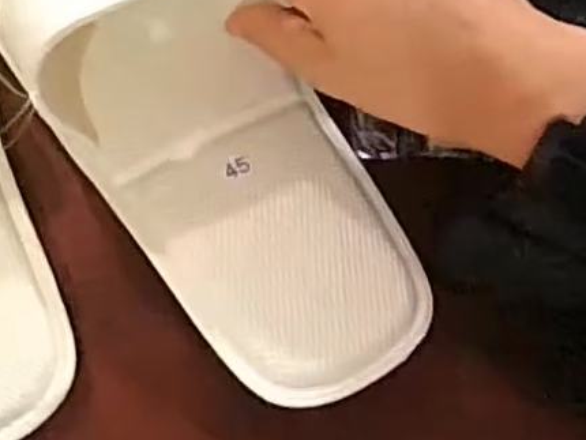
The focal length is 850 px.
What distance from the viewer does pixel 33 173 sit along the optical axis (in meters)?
0.346

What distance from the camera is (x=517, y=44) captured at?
0.284 meters

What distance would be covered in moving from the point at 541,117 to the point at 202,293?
13.0cm

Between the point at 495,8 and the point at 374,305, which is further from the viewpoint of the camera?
the point at 374,305

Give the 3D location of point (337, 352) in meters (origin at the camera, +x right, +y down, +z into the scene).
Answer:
(0.015, 0.047, 0.310)

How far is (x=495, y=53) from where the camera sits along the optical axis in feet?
0.928

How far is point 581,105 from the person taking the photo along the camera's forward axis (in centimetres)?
28.4

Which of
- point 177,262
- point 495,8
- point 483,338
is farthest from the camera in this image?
point 483,338

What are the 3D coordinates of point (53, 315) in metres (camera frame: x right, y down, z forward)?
(-0.091, 0.036, 0.316)

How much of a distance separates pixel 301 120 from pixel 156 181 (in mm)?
65

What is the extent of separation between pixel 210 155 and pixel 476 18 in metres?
0.113

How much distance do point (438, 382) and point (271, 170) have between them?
24.0cm

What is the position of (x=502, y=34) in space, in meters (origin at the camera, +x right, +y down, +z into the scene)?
(0.067, -0.060, 0.283)

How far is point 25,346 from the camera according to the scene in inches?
12.20

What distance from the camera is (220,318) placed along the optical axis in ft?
1.017

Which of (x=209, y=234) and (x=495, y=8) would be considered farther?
(x=209, y=234)

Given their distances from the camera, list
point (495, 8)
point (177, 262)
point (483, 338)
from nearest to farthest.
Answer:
point (495, 8) < point (177, 262) < point (483, 338)

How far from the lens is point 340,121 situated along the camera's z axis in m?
0.355

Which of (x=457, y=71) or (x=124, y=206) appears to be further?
(x=124, y=206)

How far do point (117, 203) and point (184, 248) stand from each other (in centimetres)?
3.3

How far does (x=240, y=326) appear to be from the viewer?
0.310 metres

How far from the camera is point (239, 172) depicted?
33.2 centimetres

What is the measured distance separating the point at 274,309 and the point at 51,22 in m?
0.133
